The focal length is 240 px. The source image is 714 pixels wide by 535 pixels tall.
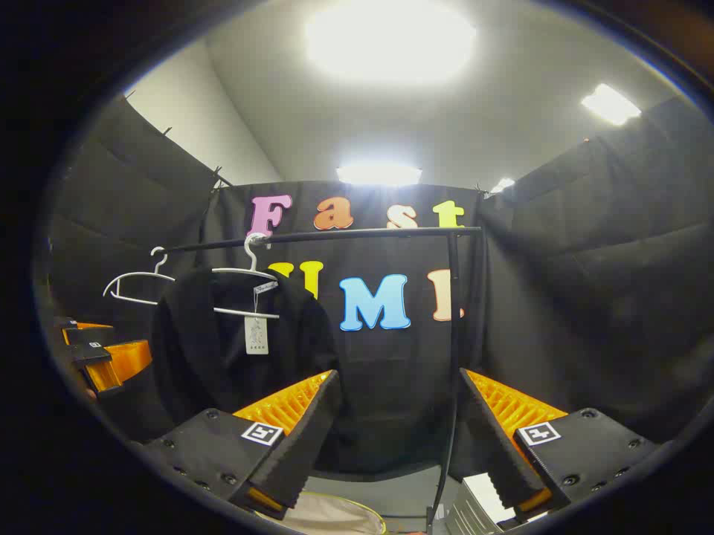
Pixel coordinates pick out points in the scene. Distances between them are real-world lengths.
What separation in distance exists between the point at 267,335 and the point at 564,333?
97.0 cm

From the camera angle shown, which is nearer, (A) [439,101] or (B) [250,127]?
(A) [439,101]

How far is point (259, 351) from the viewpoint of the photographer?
0.46 m

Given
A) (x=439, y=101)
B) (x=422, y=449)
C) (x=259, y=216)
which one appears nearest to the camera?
(x=422, y=449)

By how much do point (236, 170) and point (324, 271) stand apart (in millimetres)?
2174

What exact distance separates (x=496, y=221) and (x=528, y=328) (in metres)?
0.70

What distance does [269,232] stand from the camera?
132.7 cm

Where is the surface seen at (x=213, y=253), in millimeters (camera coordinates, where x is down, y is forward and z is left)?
(-102, 1257, 883)

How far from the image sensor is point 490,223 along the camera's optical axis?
118.2 centimetres

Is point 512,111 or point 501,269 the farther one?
point 512,111

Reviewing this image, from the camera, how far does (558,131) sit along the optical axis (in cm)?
151.9

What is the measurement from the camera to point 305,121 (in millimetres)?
2186

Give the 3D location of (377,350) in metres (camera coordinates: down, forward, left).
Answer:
(0.449, 1.072, -0.087)

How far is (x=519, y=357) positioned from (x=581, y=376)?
0.32 metres

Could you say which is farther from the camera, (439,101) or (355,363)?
(439,101)

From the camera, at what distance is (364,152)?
2704 millimetres

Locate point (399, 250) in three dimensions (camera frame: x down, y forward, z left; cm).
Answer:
(-10.2, 124.5, -22.2)

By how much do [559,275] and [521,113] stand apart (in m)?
2.24

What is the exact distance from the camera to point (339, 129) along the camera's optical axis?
2319 millimetres

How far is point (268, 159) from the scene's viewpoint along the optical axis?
9.407ft

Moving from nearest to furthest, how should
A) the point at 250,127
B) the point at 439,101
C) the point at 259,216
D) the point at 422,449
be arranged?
the point at 422,449 < the point at 259,216 < the point at 439,101 < the point at 250,127

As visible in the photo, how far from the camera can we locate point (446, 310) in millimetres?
1098

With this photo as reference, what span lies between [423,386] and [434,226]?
999mm
